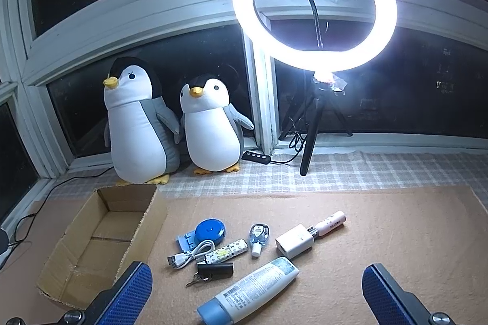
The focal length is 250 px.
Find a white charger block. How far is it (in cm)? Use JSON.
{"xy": [294, 242], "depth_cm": 35.6}
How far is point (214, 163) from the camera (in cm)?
53.5
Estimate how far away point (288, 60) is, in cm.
40.7
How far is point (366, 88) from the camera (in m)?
0.529
